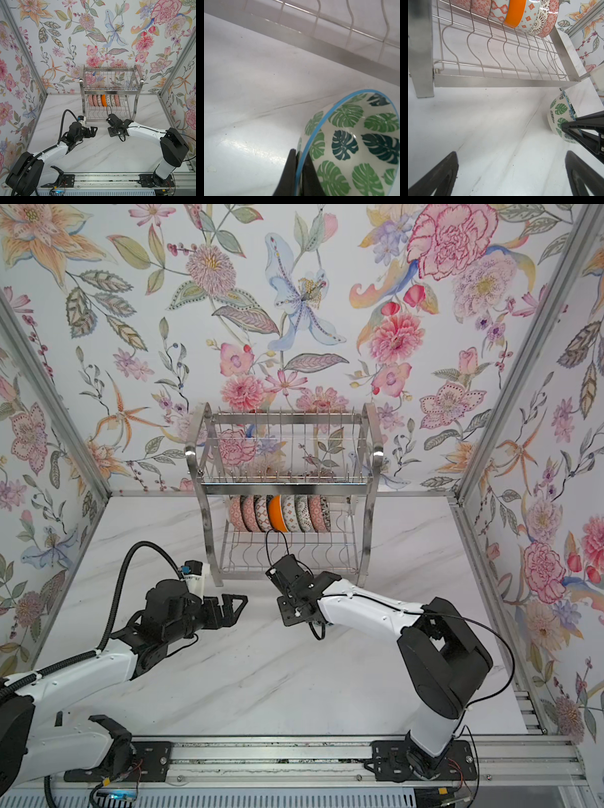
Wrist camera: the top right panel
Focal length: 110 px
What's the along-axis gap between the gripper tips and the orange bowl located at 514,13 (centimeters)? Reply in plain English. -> Approximately 22.3cm.
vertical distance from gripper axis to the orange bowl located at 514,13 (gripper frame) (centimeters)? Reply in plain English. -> Just 12.8cm up.
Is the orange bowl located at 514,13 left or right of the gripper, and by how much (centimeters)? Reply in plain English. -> Estimate: 0.6cm to the right.
